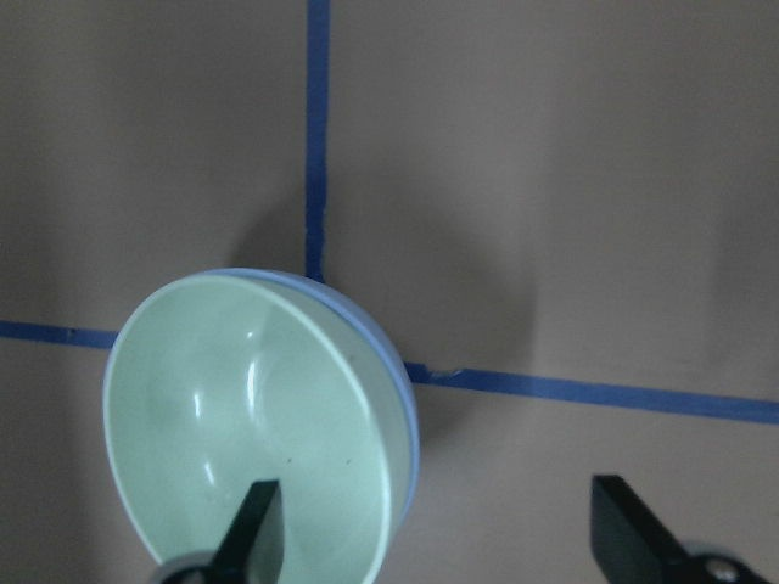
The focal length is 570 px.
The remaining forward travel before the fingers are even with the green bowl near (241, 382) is 11.1 centimetres.
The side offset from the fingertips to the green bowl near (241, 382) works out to 8.4 centimetres to the left.
